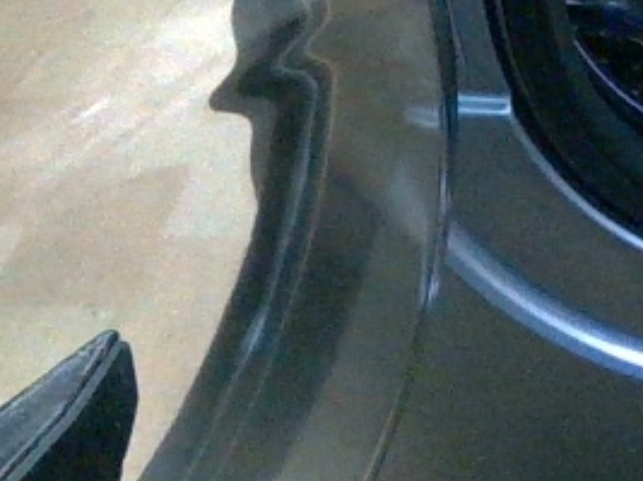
**Question:** Looking at this photo, what's the depth of the surface at column 641, row 349? [centimetres] Just the number.
**Answer:** 55

**Question:** What is the distance between the camera and the surface at column 215, row 477? [centimetres] Just the number.
**Answer:** 30

**Question:** How far into the scene is the surface at column 437, row 68, counting from the camera? [centimetres] Just the number.
**Answer:** 24

**Question:** Assess if the surface at column 97, row 378 is at a larger distance from the camera than the surface at column 612, row 412. Reply YES or NO.
**Answer:** NO

